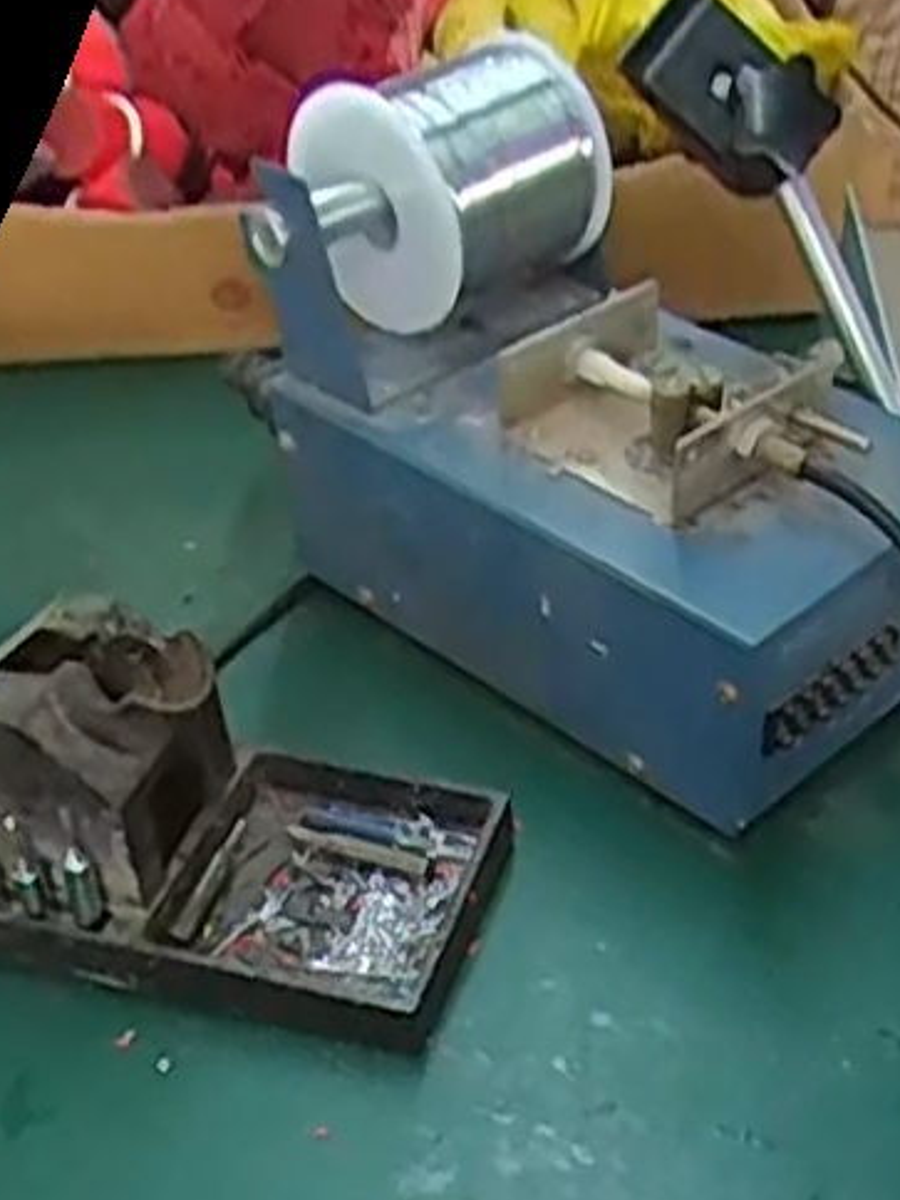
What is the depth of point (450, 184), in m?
0.432
